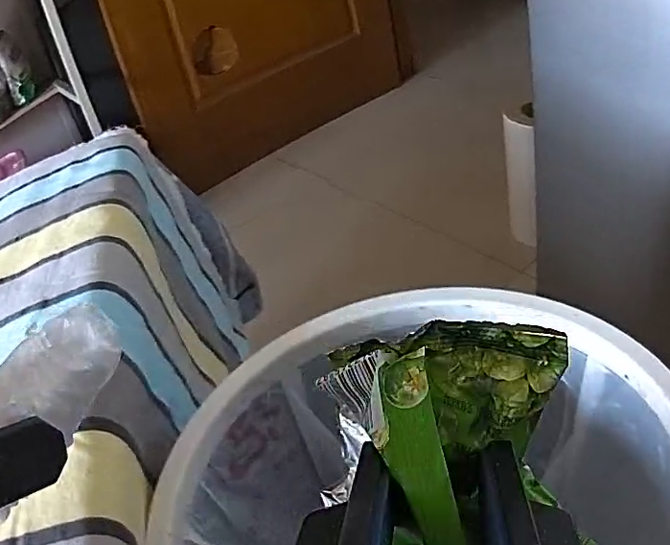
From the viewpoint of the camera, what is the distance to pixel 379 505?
96 millimetres

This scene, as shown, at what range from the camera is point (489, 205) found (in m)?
1.167

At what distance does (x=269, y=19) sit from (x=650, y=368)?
1.389 metres

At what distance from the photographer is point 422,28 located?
7.229ft

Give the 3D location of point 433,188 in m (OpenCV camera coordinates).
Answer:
(0.211, -0.183, 1.261)

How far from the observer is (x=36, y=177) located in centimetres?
48.4

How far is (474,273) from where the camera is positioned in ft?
3.328

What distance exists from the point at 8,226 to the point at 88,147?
115 mm

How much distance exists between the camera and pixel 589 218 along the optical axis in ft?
2.283

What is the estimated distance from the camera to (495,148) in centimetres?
134.4

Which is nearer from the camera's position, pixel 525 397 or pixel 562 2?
pixel 525 397

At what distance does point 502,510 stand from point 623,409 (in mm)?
189

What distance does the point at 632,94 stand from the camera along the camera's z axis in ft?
1.786

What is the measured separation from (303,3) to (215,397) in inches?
54.25

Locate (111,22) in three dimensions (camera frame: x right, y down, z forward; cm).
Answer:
(-51.4, -55.5, 117.4)

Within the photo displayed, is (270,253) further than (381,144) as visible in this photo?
No

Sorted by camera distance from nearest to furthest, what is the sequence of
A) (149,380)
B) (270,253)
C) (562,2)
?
(149,380) < (562,2) < (270,253)

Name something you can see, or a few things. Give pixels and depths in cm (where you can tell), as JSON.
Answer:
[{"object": "clear bag", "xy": [61, 367]}, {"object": "green snack packet", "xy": [473, 400], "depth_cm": 11.1}]
